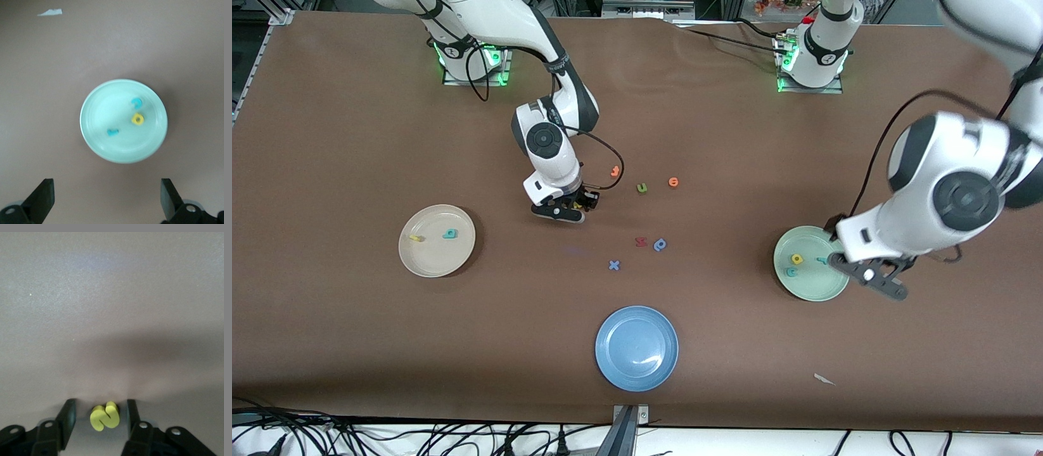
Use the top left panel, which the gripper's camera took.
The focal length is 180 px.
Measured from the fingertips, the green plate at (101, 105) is 268 mm away.
